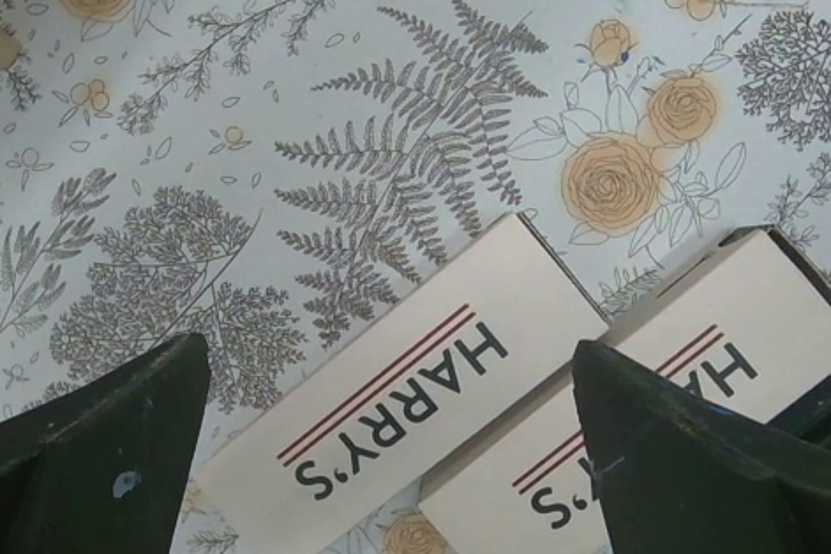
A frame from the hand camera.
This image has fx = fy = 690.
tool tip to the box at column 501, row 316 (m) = 0.12
